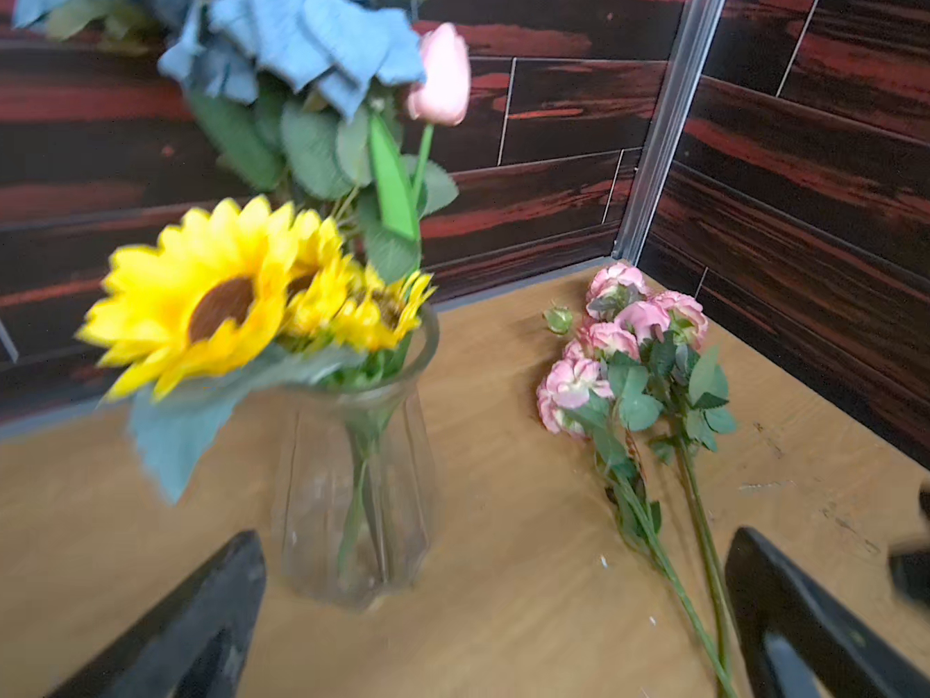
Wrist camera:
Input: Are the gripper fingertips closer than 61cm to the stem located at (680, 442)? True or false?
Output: true
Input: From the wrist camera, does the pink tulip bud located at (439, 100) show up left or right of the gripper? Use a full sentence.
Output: Aligning the TCP with the pink tulip bud located at (439, 100) requires a shift to the left.
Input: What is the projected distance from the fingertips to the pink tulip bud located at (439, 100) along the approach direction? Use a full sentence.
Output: In the gripper's forward direction, the gap from the tips to the pink tulip bud located at (439, 100) measures 18.2cm.
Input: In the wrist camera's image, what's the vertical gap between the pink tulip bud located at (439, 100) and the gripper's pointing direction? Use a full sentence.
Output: Measured in the wrist cam image, the pink tulip bud located at (439, 100)'s vertical distance from the end effector's aim line is 6.1cm up.
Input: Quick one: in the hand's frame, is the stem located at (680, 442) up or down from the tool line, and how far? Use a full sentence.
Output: For the arm to point straight at the stem located at (680, 442), its up/down shift in the end effector's frame is 23.2cm down.
